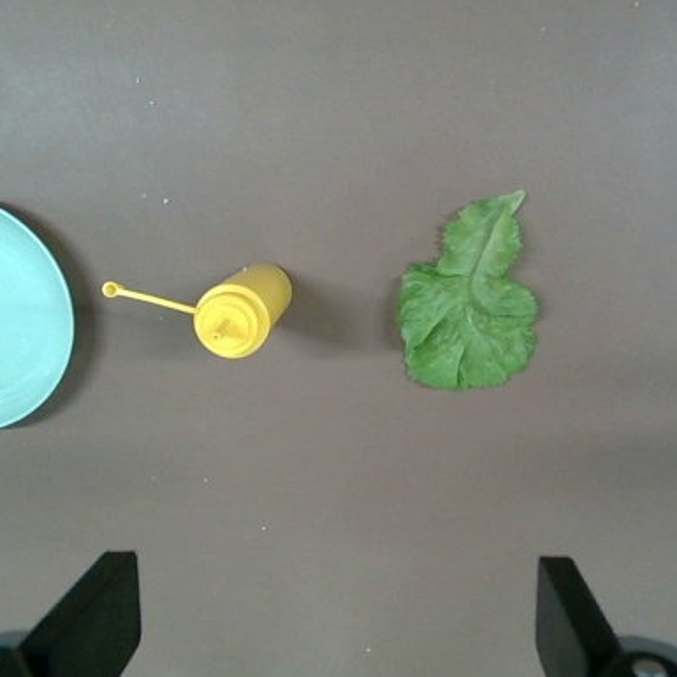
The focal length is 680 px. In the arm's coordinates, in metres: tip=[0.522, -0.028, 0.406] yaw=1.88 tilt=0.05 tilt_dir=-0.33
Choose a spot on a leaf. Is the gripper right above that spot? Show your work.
Leaf: at (465, 317)
Where the gripper would land: (386, 319)
Gap right in the picture ≈ 0.064 m
Gap up in the picture ≈ 0.003 m
Picture right, in the arm's axes = (cos(yaw), sin(yaw)) = (cos(1.88), sin(1.88)) = (-0.304, 0.953)
Picture up, in the arm's axes = (-sin(yaw), cos(yaw)) = (-0.953, -0.304)
Move = gap right × picture right + gap up × picture up = 0.064 × (-0.304, 0.953) + 0.003 × (-0.953, -0.304) = (-0.022, 0.060) m
Target = tip + move = (0.522, -0.028) + (-0.022, 0.060) = (0.500, 0.032) m
Length of the move = √((-0.022)² + 0.060²) = 0.064 m
Lined up (within 0.02 m)? 0.064 ≥ 0.02, so no
